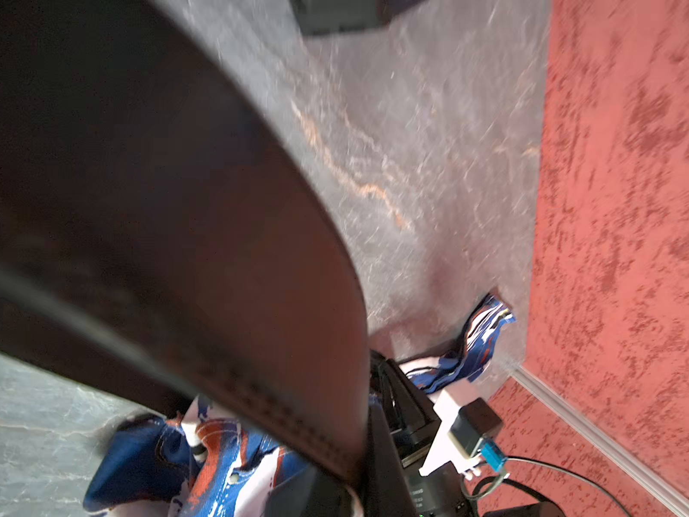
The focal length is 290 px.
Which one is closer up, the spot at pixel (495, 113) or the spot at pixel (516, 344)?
the spot at pixel (495, 113)
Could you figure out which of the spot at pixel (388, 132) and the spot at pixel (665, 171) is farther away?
the spot at pixel (665, 171)
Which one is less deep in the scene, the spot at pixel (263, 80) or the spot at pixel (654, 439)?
the spot at pixel (263, 80)
